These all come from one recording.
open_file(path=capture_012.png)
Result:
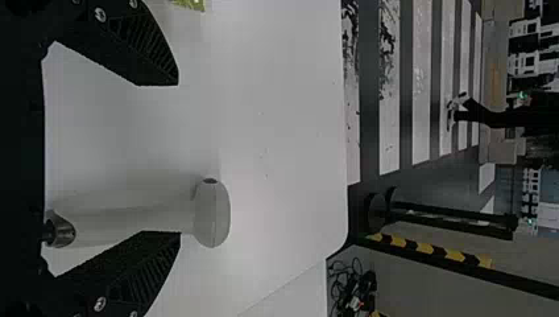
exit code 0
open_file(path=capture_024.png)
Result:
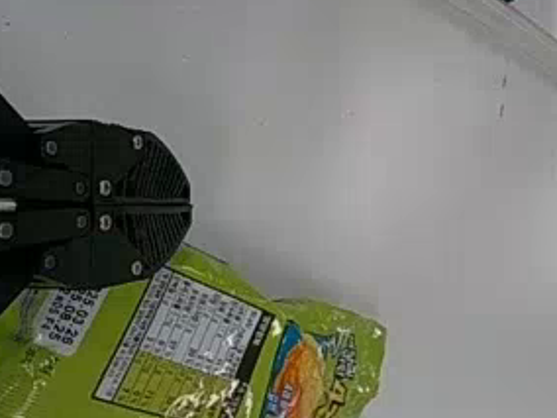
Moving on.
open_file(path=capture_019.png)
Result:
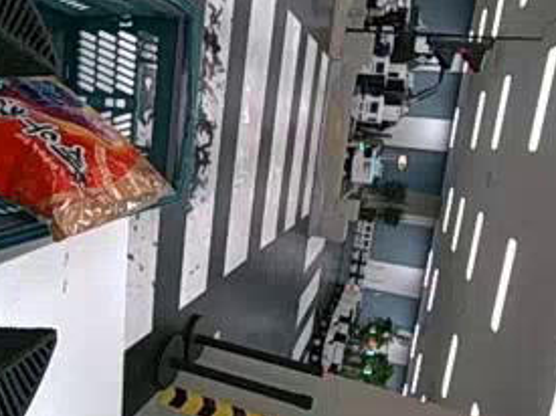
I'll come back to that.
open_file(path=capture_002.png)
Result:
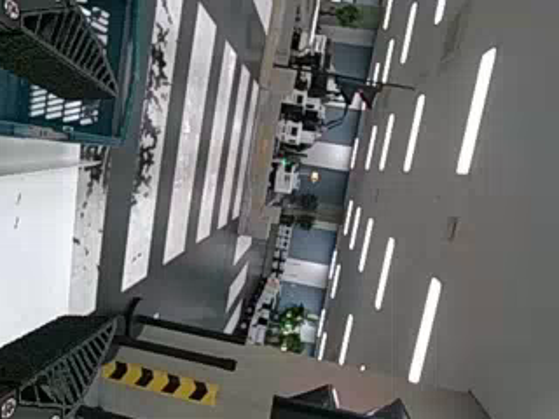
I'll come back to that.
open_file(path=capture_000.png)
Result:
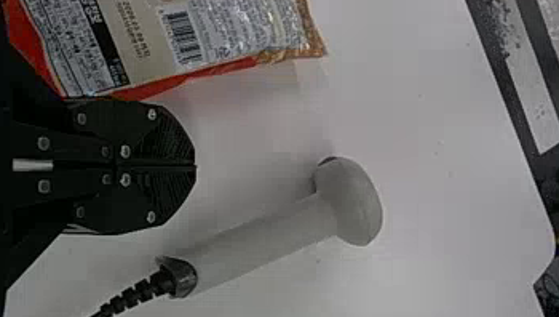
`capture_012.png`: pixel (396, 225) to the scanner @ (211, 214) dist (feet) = 7.9
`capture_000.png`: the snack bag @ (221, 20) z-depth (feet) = 0.8
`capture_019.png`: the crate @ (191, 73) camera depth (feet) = 1.4
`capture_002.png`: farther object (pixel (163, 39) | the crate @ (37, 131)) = pixel (163, 39)
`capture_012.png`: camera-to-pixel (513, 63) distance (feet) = 22.7
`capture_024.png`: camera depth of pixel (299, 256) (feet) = 1.0
